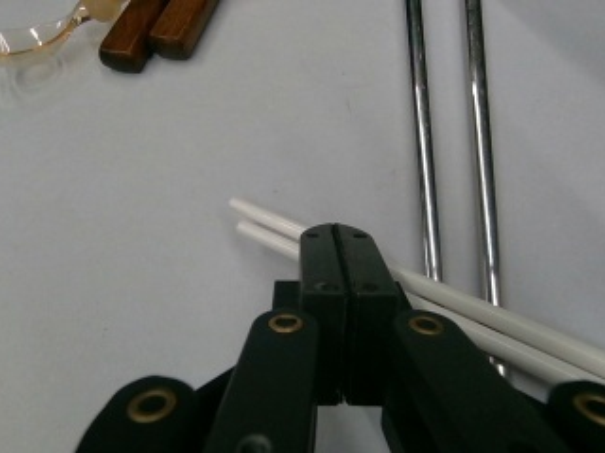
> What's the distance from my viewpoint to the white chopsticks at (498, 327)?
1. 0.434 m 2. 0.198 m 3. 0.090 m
3
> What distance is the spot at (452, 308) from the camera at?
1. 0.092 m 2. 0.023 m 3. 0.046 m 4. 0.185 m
1
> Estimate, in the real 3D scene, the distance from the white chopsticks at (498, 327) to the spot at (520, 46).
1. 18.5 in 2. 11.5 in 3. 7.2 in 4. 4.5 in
4
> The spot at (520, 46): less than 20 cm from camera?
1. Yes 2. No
1
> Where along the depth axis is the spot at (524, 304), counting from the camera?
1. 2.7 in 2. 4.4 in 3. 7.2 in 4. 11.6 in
2
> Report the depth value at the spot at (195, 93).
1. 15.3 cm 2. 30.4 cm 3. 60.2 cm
1
